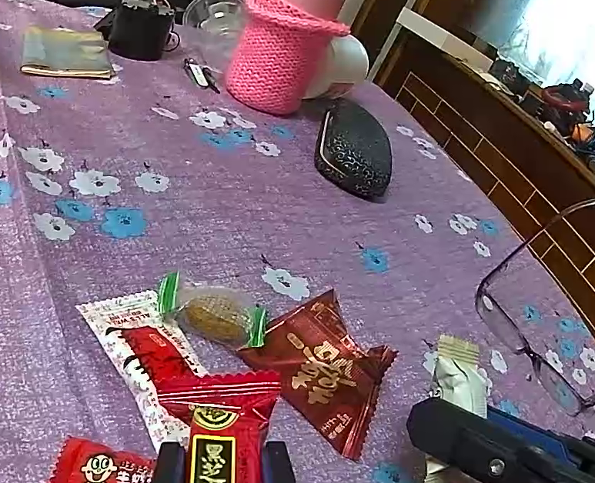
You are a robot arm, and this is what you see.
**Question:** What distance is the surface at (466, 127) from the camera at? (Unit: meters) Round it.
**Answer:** 1.14 m

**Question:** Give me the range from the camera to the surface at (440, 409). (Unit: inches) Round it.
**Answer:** 6 in

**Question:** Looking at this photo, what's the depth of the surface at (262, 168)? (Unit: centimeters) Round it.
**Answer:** 34 cm

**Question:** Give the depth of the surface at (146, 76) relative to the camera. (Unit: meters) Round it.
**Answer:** 0.40 m

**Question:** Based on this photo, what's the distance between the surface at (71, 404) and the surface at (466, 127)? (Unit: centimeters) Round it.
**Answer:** 118 cm

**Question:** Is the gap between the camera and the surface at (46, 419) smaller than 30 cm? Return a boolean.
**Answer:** true

